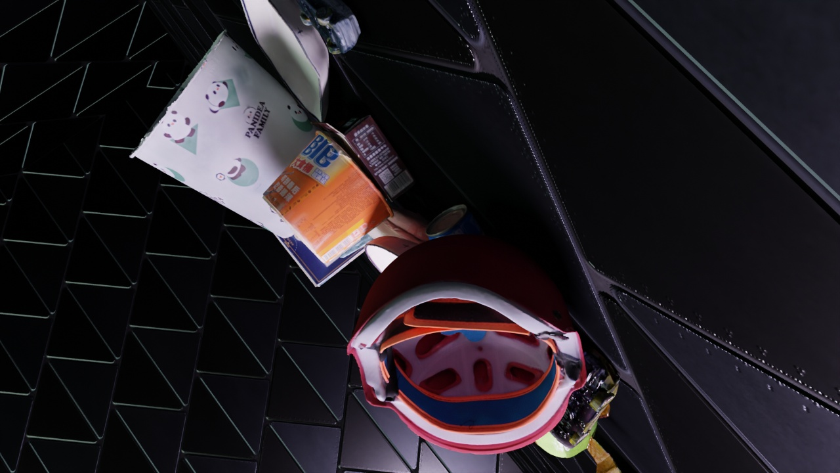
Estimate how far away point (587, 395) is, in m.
0.628
